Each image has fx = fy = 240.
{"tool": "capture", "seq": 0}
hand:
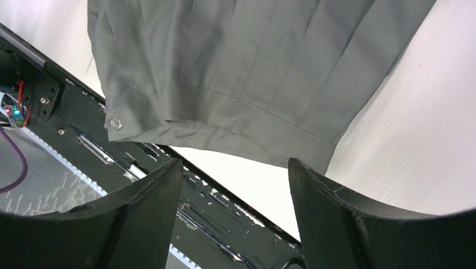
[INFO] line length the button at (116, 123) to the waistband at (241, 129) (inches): 6.5
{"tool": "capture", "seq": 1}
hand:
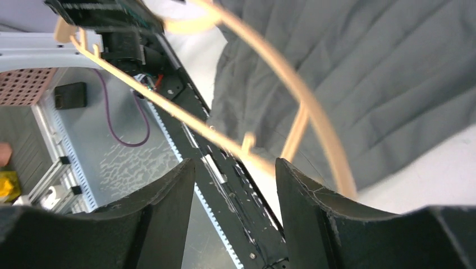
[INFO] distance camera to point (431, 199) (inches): 14.0
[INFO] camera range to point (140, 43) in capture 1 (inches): 18.9
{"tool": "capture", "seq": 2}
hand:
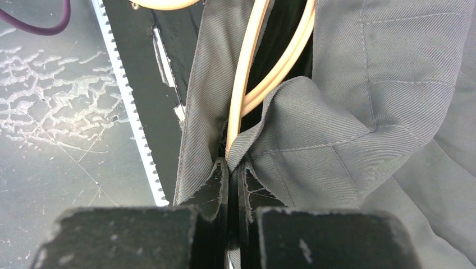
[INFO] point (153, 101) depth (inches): 11.1
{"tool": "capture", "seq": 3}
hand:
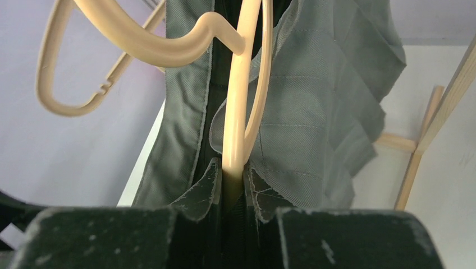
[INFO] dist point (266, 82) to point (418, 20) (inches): 21.7
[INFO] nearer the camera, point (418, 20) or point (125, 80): point (418, 20)
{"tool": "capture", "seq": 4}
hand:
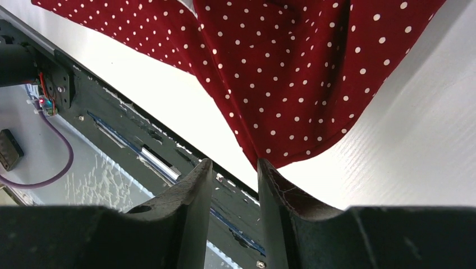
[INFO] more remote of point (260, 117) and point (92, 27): point (92, 27)
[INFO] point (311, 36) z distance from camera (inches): 6.6
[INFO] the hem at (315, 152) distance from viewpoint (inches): 7.0
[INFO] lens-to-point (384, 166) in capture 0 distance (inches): 10.4
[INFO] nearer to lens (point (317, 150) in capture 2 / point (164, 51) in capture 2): point (317, 150) in capture 2
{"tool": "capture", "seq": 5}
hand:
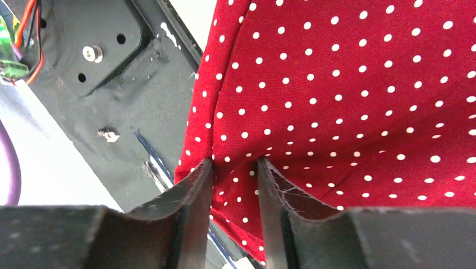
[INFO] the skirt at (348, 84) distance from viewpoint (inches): 4.7
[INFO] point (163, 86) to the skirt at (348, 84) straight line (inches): 4.2
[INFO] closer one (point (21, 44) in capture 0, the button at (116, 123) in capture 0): button at (116, 123) in capture 0
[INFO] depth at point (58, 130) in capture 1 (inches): 31.1
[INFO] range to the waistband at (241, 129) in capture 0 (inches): 11.6
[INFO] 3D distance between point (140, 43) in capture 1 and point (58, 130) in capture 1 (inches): 20.9
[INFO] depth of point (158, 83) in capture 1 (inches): 22.8
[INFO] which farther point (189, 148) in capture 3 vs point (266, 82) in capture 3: point (189, 148) in capture 3
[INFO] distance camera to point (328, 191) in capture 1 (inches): 3.7
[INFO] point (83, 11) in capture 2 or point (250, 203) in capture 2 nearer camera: point (250, 203) in capture 2
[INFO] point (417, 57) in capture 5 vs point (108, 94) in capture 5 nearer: point (417, 57) in capture 5
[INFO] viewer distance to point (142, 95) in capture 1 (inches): 24.0
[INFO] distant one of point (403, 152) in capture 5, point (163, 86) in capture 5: point (163, 86) in capture 5
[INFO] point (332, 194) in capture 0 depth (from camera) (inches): 3.5
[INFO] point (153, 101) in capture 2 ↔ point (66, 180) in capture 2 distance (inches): 6.0
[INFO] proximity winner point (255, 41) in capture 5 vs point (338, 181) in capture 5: point (255, 41) in capture 5
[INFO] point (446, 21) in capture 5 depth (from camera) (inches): 4.2
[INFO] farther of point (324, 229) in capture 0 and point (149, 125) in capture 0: point (149, 125) in capture 0
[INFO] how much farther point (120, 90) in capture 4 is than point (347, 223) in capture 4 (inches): 11.5
